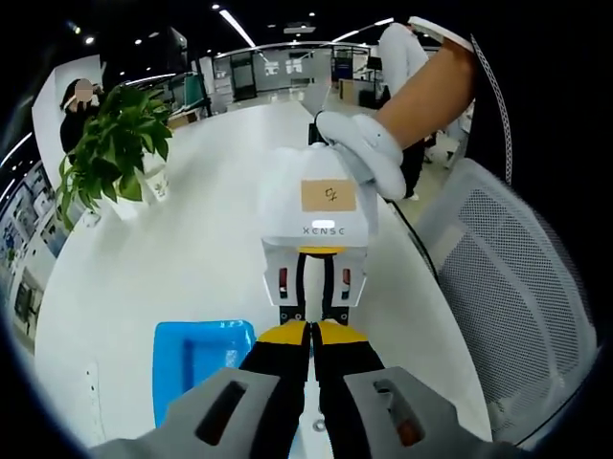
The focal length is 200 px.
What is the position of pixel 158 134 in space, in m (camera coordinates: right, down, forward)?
(-0.346, -0.221, 0.325)

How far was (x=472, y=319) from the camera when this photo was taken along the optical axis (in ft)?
0.677

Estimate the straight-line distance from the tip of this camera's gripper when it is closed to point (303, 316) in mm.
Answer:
53

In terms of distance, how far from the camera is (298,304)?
0.164m

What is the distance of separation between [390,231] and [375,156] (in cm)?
25.4

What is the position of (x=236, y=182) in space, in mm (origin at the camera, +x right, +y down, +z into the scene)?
(-180, -119, 458)

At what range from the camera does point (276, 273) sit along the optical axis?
16.3cm

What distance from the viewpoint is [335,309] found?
16.2 centimetres

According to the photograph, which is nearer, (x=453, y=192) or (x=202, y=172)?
(x=453, y=192)

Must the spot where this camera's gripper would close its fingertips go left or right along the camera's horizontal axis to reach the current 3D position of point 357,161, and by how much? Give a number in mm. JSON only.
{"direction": "right", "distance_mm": 21}

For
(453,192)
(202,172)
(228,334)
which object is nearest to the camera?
(228,334)

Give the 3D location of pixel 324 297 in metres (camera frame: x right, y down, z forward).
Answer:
(0.012, 0.059, 0.172)

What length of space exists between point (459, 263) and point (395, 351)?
6.79 inches

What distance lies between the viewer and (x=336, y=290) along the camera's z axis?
0.529 ft

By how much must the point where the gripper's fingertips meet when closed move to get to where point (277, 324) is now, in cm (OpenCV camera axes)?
(-4.3, 5.4, 10.7)

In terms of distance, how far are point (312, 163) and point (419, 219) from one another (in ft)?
0.911

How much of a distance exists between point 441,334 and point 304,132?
29.39 inches

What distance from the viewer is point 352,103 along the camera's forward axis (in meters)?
4.084

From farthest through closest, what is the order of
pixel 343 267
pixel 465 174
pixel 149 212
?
pixel 149 212
pixel 465 174
pixel 343 267

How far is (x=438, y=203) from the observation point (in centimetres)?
26.7

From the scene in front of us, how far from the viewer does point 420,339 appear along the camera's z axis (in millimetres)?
192

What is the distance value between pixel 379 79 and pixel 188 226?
17.131 feet

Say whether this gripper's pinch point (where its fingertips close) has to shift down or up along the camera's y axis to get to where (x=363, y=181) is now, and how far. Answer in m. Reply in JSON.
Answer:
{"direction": "up", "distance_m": 0.084}

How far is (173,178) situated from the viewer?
523 millimetres

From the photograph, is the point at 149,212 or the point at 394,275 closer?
the point at 394,275

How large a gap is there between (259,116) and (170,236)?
940 mm

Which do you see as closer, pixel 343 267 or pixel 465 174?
pixel 343 267
